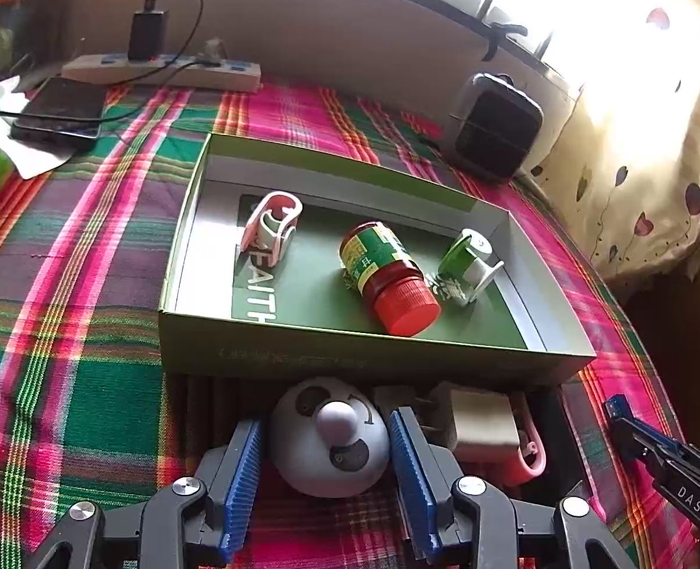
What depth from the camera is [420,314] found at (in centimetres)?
16.6

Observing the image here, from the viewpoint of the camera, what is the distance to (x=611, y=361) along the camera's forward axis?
0.27 metres

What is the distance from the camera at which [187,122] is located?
27.0cm

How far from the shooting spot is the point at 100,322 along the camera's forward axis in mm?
126

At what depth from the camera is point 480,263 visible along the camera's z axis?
0.710ft

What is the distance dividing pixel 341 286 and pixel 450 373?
73 millimetres

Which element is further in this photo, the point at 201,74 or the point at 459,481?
the point at 201,74

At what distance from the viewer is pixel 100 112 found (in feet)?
0.76

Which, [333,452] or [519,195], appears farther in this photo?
[519,195]

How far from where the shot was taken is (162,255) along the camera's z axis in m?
0.16

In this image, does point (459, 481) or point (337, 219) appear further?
point (337, 219)

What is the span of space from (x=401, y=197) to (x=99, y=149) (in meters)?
0.23

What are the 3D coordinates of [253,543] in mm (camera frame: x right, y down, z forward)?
(-31, 85, 93)

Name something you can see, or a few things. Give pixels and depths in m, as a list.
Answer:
- red-capped bottle (387, 277): 0.172 m
- charger (480, 417): 0.140 m

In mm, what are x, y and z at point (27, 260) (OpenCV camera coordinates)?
(-162, -18, 128)

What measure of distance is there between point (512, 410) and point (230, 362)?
0.14 meters

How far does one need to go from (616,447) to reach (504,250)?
18.5 centimetres

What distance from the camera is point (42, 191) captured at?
6.40 inches
